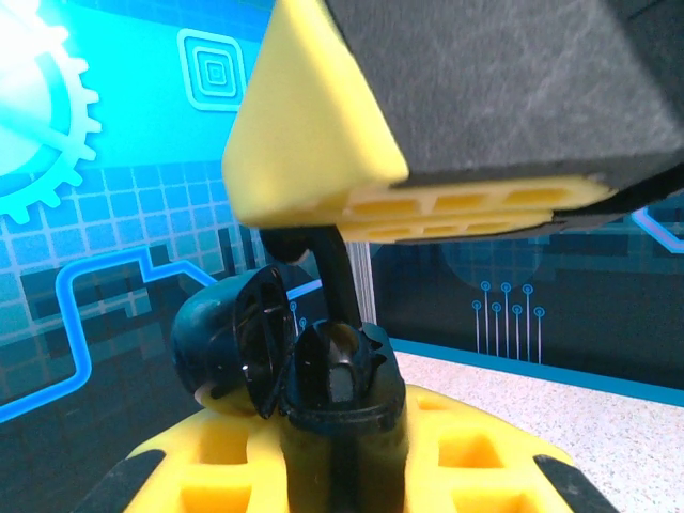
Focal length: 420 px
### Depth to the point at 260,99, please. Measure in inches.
Maybe 2.6 inches.

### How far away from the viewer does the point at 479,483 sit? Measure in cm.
The point at 479,483 sits about 6.2 centimeters away.

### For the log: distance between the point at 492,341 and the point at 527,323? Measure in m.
roughly 0.078 meters

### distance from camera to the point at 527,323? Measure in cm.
72.4 centimeters, roughly.

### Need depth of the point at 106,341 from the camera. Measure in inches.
Close to 20.8 inches.

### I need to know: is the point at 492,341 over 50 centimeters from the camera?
yes

